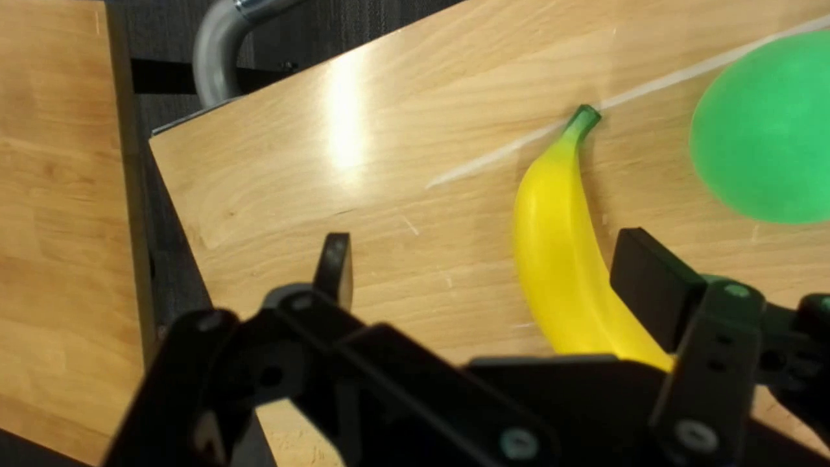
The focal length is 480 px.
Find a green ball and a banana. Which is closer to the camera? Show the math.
Green ball: pixel (759, 140), depth ≈ 13.9 cm
Banana: pixel (589, 325), depth ≈ 18.9 cm
Compare the depths: 13.9 < 18.9
Answer: green ball
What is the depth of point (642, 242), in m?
0.142
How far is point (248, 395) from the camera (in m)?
0.100
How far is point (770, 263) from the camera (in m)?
0.194
